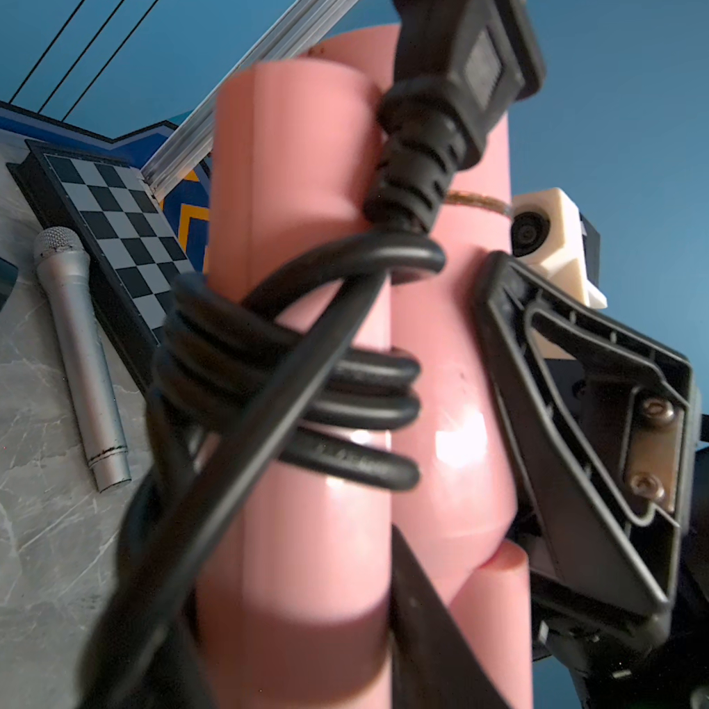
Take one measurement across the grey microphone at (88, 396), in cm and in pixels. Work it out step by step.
Actual size ≈ 22.7 cm
Opposite edges: (55, 226), (106, 488)
Size in pixels = sqrt((106 - 55)^2 + (488 - 226)^2) = 267 px
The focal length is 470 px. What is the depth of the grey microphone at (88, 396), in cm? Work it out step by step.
Distance from the camera = focal length * actual size / size in pixels = 470 * 22.7 / 267 = 40.0 cm
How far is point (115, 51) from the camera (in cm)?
56.7
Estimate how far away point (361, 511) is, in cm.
6.9
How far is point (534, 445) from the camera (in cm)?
10.2
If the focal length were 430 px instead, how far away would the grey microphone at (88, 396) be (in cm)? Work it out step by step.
Distance from the camera = focal length * actual size / size in pixels = 430 * 22.7 / 267 = 36.6 cm
